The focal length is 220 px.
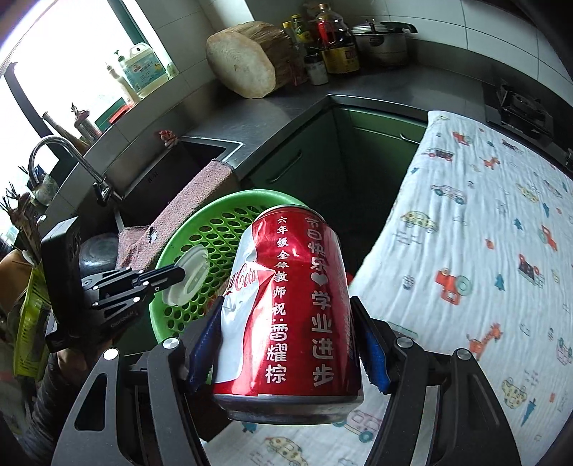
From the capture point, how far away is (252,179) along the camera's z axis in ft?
1.566

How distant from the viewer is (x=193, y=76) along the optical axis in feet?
2.085

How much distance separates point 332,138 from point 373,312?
1.885 ft

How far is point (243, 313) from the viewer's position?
8.8 centimetres

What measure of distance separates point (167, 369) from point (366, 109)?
0.641m

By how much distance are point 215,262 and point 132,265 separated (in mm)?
190

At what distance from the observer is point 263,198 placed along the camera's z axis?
1.022 feet

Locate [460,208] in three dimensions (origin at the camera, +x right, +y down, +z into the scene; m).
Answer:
(0.219, -0.045, 0.211)

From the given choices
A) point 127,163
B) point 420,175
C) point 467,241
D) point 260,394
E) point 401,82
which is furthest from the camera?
point 127,163

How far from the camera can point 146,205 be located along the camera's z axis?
0.666 meters

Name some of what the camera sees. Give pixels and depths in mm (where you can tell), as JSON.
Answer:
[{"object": "basket", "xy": [229, 215], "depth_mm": 349}, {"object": "lid", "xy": [192, 274], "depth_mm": 245}, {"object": "dented red Coca-Cola can", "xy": [290, 305], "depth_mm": 84}, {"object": "white cartoon-print cloth", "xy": [484, 222]}]

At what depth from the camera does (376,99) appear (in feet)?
1.421

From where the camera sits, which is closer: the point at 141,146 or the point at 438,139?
the point at 438,139

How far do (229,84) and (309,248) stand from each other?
877mm

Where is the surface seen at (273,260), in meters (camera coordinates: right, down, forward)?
(-0.006, 0.007, 0.099)

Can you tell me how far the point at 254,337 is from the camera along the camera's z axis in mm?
78

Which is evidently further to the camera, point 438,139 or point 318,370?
point 438,139

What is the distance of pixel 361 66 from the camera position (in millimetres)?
587
